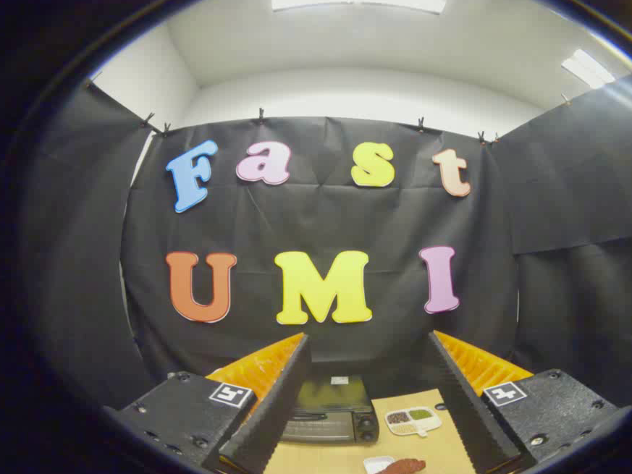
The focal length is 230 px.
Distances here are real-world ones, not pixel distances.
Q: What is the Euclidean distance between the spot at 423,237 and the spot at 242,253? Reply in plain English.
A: From the spot at 423,237 to the spot at 242,253 it is 712 mm.
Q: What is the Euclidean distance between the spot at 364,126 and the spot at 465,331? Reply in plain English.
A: From the spot at 364,126 to the spot at 465,331 it is 1183 mm.
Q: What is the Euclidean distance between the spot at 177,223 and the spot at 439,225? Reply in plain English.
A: From the spot at 177,223 to the spot at 439,225 it is 1114 mm.
